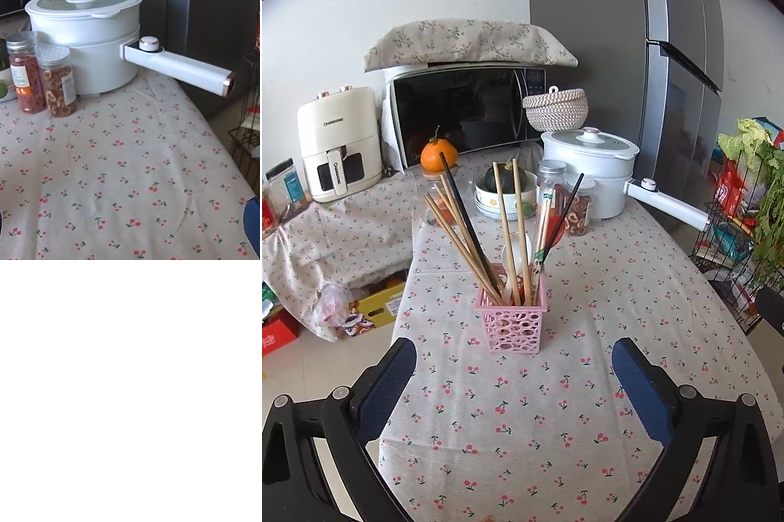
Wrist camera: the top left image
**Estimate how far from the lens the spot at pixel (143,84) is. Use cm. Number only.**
61.2

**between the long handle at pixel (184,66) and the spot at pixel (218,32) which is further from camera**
spot at pixel (218,32)

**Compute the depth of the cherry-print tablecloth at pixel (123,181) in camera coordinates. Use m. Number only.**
0.406

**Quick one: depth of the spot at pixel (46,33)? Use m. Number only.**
0.484

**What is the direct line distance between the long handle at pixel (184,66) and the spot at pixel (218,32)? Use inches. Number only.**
16.6

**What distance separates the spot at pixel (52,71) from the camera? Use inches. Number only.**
18.5

